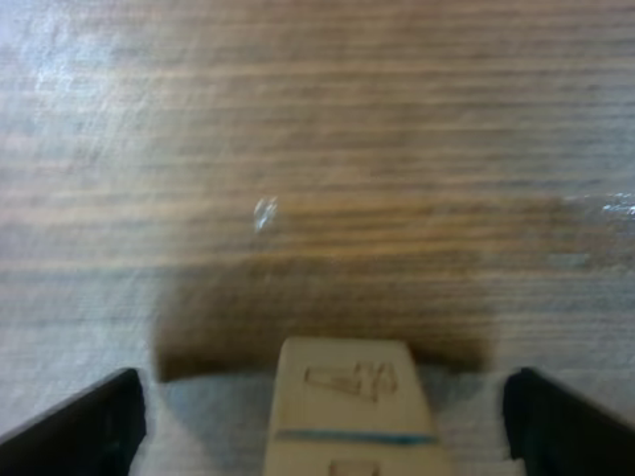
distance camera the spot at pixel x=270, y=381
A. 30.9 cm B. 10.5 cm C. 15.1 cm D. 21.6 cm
B
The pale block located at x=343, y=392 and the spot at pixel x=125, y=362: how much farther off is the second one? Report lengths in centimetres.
2.1 cm.
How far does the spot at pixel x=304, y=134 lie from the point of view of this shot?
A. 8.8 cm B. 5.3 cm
A
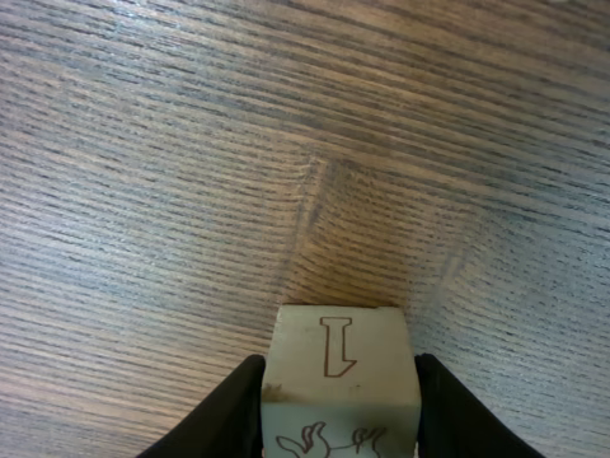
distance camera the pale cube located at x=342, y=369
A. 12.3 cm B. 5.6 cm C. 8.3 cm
C
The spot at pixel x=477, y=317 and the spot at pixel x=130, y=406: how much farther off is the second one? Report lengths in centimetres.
2.4 cm.
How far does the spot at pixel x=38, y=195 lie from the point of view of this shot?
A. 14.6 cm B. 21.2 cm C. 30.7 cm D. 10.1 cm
D
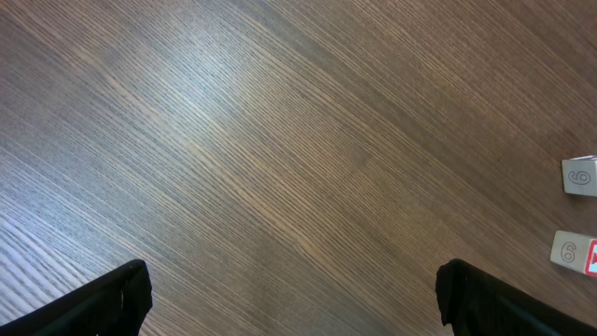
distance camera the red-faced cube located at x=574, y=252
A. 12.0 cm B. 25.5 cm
B
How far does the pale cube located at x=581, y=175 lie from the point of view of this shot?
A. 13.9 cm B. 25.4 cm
B
